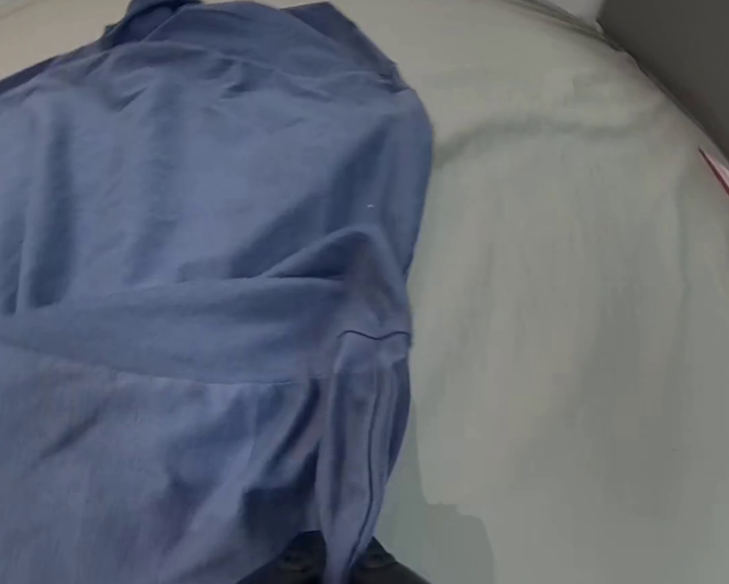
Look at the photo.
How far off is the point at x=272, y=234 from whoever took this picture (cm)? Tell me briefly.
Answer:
The point at x=272, y=234 is at a depth of 15.4 centimeters.
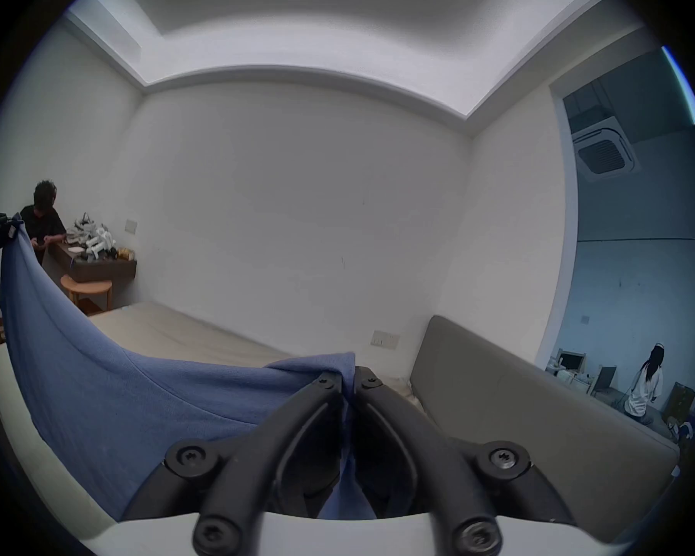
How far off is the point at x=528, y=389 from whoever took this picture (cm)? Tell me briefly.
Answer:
The point at x=528, y=389 is at a depth of 48.0 centimeters.
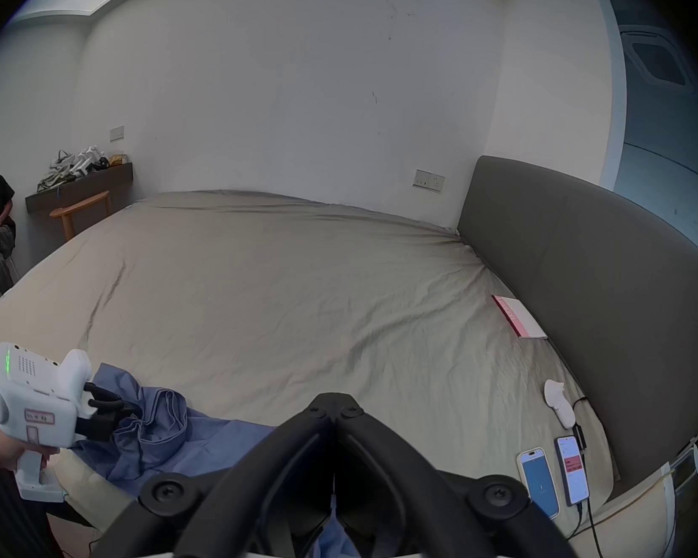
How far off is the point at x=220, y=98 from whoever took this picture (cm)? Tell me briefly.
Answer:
The point at x=220, y=98 is at a depth of 100.1 centimeters.
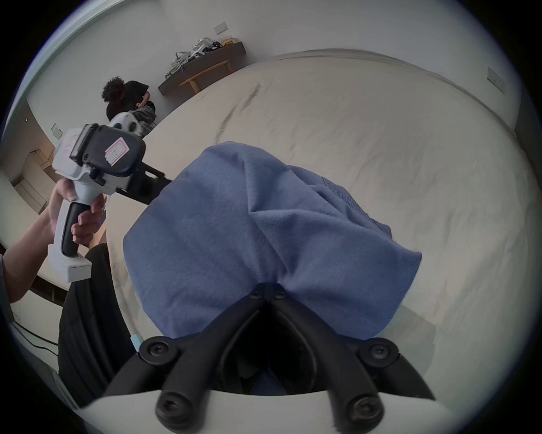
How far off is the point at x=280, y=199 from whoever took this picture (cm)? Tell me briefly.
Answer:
The point at x=280, y=199 is at a depth of 13.3 centimeters.
